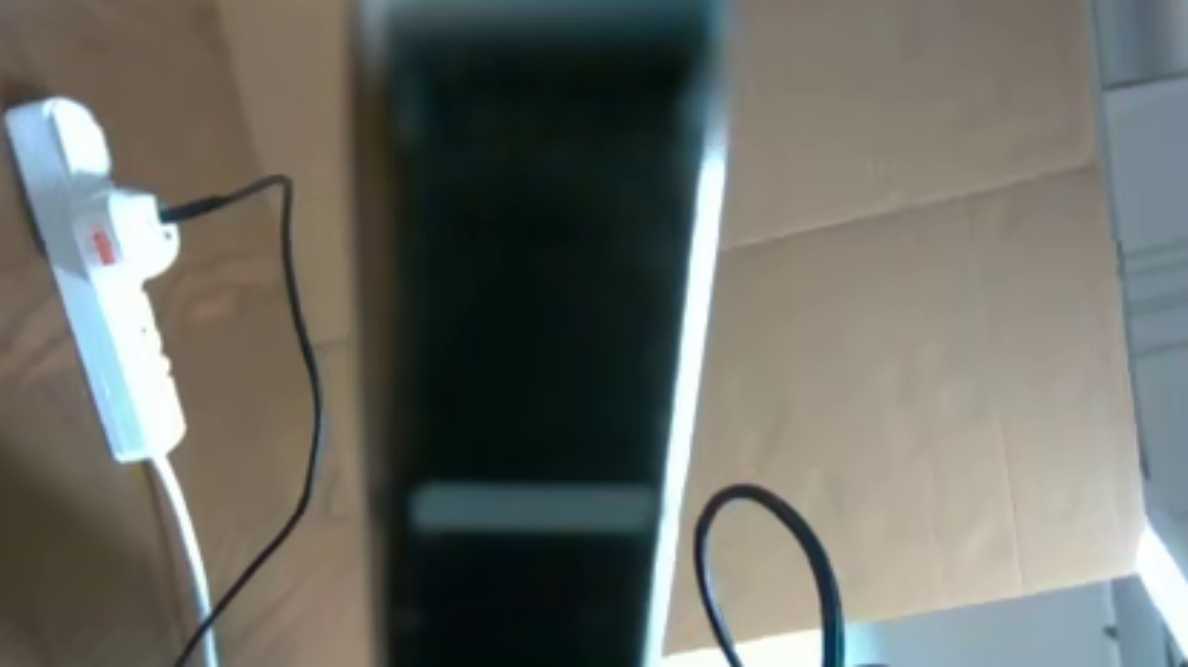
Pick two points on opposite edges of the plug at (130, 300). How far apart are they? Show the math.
Real size ~ 21.1 cm
Opposite edges: (63, 97), (178, 442)
Apparent size = sqrt((178 - 63)**2 + (442 - 97)**2) = 364 px
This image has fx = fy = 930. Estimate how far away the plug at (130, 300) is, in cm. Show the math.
Depth = focal length * real size / apparent size = 930 * 21.1 / 364 = 53.9 cm
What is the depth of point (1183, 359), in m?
3.189
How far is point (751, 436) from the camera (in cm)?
94.2
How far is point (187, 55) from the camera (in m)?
0.822
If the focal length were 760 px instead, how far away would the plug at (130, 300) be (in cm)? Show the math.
Depth = focal length * real size / apparent size = 760 * 21.1 / 364 = 44.1 cm
